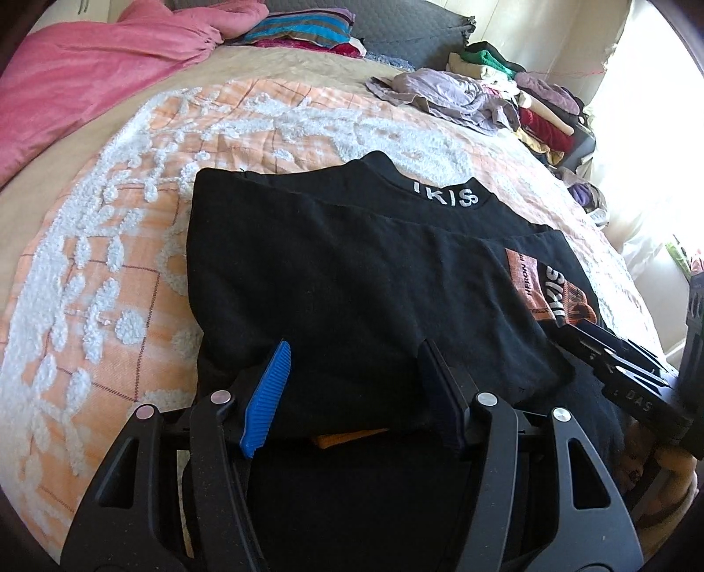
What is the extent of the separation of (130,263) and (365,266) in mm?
144

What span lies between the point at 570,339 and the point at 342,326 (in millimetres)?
166

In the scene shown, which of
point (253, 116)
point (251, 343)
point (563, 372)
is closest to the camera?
point (251, 343)

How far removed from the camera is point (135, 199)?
15.3 cm

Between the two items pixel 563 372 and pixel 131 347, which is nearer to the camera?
pixel 131 347

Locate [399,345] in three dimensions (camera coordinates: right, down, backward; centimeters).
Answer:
(2.2, 2.9, -11.8)

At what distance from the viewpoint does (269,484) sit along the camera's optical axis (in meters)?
0.08

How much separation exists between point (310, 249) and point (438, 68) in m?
2.02

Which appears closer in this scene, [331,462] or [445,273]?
[331,462]

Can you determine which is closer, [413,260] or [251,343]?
[251,343]

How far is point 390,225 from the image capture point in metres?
0.17

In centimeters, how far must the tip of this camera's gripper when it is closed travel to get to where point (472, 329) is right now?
7.0

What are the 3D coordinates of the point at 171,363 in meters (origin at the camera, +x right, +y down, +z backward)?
(-0.088, 0.041, -0.107)

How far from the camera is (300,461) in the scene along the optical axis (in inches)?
3.55

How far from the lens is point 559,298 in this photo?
19.1 cm

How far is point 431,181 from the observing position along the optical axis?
0.28 meters

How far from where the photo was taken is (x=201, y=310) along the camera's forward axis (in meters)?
0.11

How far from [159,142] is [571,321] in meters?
0.44

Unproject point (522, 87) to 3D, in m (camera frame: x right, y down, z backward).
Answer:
(1.071, -1.208, -1.110)

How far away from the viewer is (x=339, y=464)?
0.303 ft

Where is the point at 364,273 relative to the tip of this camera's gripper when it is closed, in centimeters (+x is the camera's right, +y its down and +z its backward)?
(0.7, -3.9, -0.8)

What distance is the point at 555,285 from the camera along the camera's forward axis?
0.645ft

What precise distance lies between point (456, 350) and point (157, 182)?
0.24 meters

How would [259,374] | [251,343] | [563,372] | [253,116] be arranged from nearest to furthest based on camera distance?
[259,374] < [251,343] < [563,372] < [253,116]

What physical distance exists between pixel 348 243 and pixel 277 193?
55 mm

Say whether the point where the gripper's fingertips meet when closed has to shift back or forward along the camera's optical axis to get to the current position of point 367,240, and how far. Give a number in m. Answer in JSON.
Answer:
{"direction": "forward", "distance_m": 0.027}

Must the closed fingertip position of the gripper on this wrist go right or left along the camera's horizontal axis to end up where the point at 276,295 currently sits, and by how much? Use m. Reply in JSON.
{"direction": "left", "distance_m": 0.035}
